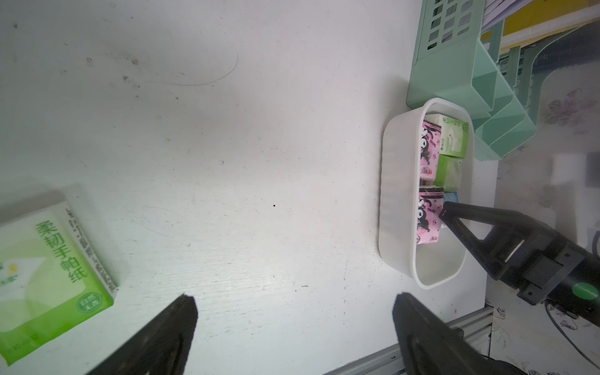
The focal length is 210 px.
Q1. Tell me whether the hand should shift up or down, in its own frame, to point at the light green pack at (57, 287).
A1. You'd move down.

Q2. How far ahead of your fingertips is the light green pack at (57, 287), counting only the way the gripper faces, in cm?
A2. Close to 2.7 cm.

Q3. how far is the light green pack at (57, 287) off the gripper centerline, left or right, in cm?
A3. Best guess: 14.9 cm to the left.

